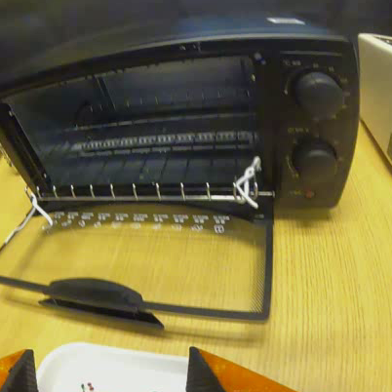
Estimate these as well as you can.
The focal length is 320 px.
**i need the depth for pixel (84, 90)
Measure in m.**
Approx. 0.412 m.

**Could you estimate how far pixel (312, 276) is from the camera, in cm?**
Approx. 25.1 cm.

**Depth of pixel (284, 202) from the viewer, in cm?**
Approx. 29.9 cm.

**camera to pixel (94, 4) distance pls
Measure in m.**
Approx. 0.569 m.

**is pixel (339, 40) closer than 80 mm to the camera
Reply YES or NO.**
NO.

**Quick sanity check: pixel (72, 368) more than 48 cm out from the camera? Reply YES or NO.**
NO.

